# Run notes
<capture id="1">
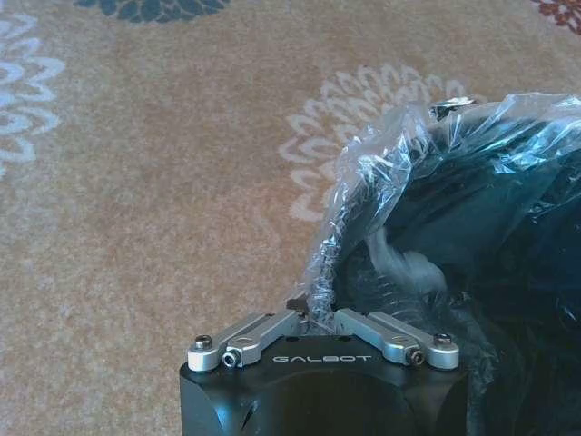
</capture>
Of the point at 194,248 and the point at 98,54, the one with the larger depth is the point at 98,54.
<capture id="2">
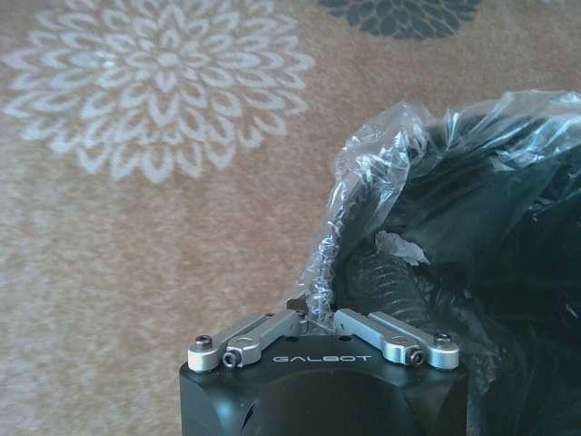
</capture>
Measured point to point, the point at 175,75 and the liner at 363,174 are 46 centimetres apart.
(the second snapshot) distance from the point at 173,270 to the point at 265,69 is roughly 35 centimetres
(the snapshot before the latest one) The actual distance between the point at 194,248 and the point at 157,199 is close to 8 centimetres.
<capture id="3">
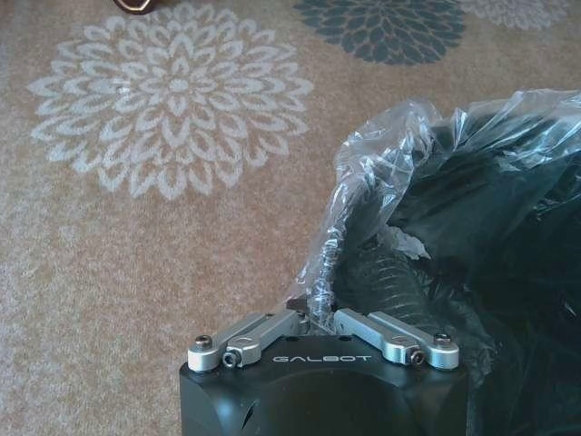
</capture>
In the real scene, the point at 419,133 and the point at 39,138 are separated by 56 centimetres, point to point.
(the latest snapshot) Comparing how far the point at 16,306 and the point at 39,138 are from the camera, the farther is the point at 39,138.
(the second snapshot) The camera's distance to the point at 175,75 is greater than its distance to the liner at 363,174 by 35 centimetres.
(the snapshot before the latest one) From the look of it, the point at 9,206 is 42 centimetres from the camera.
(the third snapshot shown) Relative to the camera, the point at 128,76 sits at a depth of 60 centimetres.
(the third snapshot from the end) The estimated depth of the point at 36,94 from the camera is 49 centimetres.
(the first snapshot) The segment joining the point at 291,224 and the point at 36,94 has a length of 39 centimetres.
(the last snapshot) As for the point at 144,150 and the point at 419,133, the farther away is the point at 144,150.
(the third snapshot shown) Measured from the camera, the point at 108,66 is 60 centimetres away.
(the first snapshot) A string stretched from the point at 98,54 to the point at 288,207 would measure 37 centimetres.
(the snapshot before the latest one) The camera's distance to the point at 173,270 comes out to 41 centimetres.
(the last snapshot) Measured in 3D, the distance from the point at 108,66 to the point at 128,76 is 4 centimetres.
